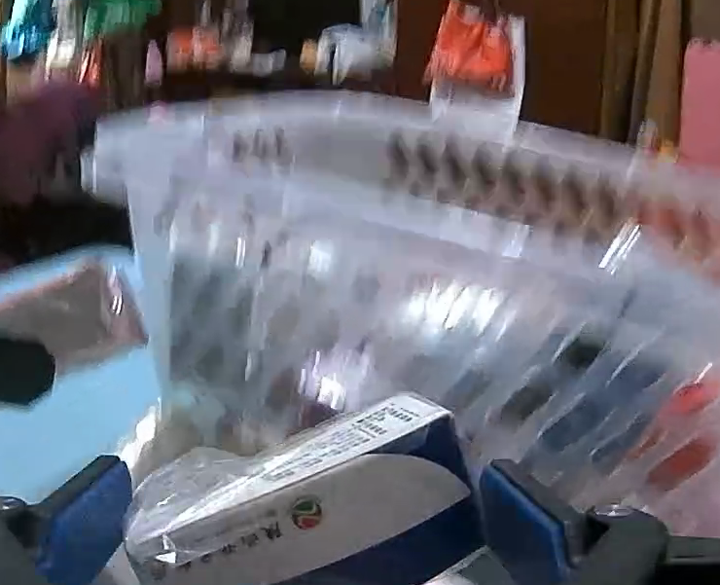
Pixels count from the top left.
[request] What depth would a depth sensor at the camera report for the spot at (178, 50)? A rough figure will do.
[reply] The depth is 3.1 metres.
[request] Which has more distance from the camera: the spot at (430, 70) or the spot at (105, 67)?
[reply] My answer is the spot at (105, 67).
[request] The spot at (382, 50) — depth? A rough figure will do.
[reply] Approximately 2.7 metres.
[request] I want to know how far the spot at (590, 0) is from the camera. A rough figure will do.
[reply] About 2.2 metres from the camera.
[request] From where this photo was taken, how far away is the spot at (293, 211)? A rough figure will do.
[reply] The camera is 0.2 metres from the spot at (293, 211).
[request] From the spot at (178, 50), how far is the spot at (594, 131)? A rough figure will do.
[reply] ~1.9 metres
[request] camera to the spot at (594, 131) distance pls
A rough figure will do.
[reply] Roughly 2.3 metres from the viewpoint.
